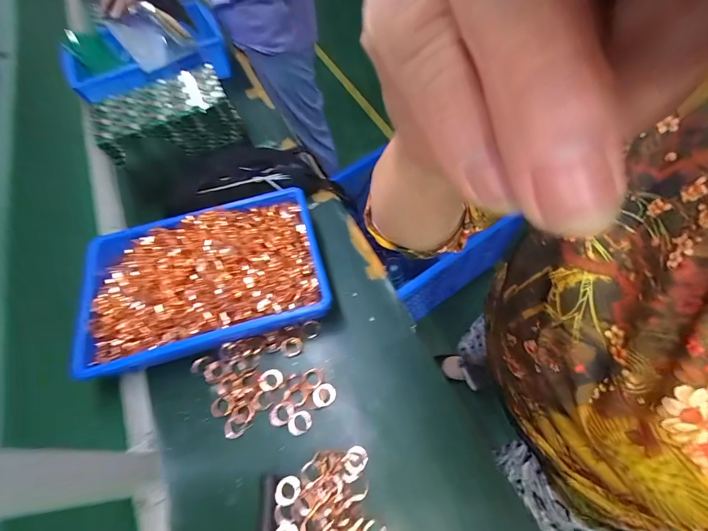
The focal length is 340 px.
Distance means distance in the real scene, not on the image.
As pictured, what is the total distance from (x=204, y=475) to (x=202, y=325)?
193mm

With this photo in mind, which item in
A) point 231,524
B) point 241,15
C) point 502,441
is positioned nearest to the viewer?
point 231,524

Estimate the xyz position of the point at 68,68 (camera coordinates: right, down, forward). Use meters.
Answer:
(-0.631, -0.437, 0.746)

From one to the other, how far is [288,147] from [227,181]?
177 mm

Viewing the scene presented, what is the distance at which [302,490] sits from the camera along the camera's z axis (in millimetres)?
421

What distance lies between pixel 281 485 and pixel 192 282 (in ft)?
1.000

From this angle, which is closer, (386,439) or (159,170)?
(386,439)

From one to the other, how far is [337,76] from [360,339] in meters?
1.567

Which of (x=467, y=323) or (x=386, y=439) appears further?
(x=467, y=323)

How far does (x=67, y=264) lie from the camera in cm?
92.9

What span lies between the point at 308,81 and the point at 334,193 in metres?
0.507

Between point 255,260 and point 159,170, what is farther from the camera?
point 159,170

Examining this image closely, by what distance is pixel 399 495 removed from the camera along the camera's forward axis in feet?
1.369

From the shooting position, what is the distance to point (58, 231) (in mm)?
892

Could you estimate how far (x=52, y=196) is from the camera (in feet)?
2.796

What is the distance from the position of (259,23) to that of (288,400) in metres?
0.852

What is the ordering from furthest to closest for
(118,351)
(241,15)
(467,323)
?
1. (467,323)
2. (241,15)
3. (118,351)

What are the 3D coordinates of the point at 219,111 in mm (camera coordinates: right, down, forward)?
(-241, -278, 606)

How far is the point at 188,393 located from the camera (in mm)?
496

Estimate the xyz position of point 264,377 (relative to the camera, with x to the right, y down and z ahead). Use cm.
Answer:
(-13.0, 16.3, 49.2)

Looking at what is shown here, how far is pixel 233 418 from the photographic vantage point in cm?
46.4

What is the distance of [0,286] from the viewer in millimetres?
831

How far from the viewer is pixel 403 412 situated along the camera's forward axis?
0.461 meters
